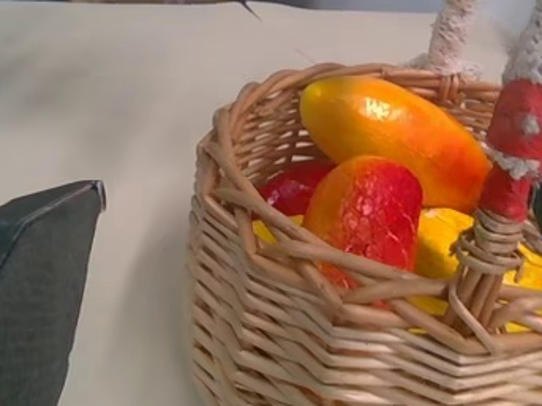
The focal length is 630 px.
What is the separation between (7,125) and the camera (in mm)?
423

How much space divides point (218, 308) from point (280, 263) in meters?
0.041

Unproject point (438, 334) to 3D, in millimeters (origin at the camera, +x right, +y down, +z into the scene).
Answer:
(46, 36, 172)

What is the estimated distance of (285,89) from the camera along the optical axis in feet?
0.926

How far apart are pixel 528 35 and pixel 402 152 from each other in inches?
5.40

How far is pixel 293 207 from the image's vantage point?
0.898 feet

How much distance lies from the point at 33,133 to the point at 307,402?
299 millimetres

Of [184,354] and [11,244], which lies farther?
[184,354]

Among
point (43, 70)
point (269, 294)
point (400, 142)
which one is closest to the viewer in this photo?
point (269, 294)

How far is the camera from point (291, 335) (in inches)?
7.49

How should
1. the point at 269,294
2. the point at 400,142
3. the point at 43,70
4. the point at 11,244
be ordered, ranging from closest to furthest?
the point at 11,244, the point at 269,294, the point at 400,142, the point at 43,70

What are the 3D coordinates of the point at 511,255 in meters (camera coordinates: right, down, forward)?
(0.059, 0.013, 0.153)

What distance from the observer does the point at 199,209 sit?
0.708 feet

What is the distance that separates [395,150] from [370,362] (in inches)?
4.60

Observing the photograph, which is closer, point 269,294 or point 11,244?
point 11,244

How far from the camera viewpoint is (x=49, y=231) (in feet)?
0.266

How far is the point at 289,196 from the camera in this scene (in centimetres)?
27.6

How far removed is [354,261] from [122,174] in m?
0.256

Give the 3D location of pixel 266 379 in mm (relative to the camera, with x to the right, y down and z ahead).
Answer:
(-1, 58, 211)

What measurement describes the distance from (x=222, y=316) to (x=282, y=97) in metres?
0.114

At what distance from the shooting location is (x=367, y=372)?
0.189 meters

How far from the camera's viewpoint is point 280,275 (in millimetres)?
182

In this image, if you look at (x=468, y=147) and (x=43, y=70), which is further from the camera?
(x=43, y=70)
